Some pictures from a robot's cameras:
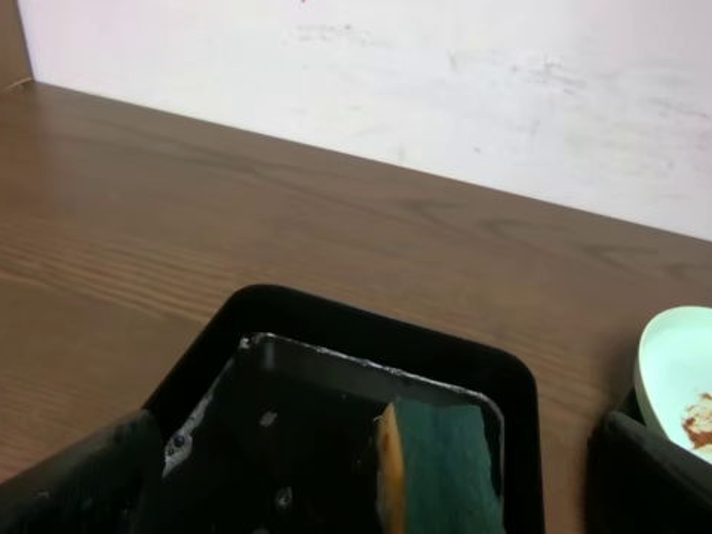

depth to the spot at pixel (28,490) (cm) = 6.5
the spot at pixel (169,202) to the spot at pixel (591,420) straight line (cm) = 39.0
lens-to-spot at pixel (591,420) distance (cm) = 30.7
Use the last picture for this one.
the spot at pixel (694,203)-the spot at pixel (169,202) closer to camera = spot at pixel (169,202)
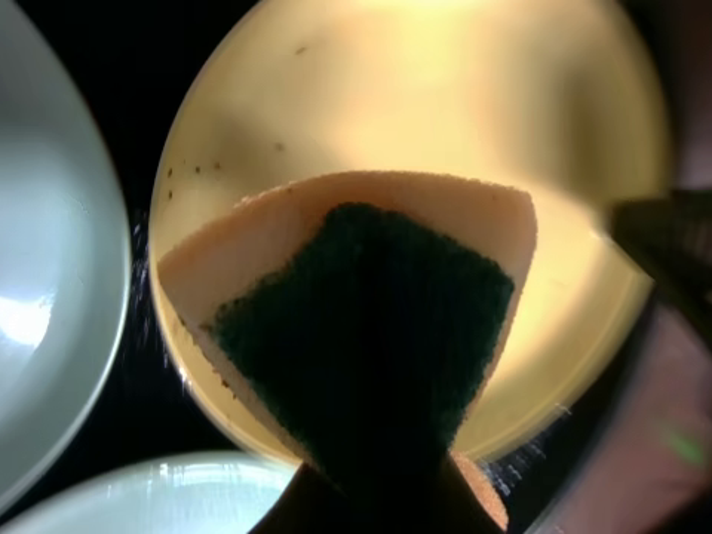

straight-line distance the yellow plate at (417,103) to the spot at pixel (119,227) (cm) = 10.2
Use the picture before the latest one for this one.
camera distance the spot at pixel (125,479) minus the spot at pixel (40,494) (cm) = 2.0
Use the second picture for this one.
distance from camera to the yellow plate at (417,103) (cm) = 16.4
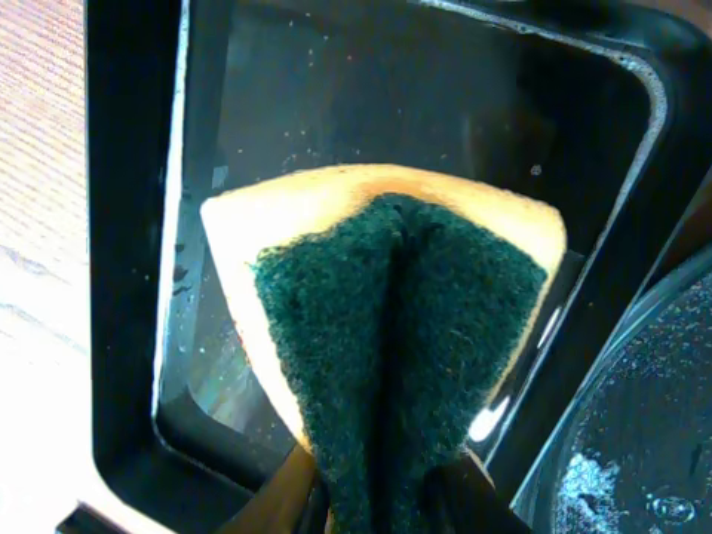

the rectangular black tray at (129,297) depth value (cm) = 23.9
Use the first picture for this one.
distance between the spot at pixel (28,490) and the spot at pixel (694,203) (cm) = 65.4
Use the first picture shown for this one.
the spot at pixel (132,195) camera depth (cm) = 45.2
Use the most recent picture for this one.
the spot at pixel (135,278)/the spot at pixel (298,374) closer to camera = spot at pixel (298,374)
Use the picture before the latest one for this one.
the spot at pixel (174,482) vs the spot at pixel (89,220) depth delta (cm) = 3.4
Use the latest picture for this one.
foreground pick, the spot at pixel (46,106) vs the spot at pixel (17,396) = spot at pixel (46,106)
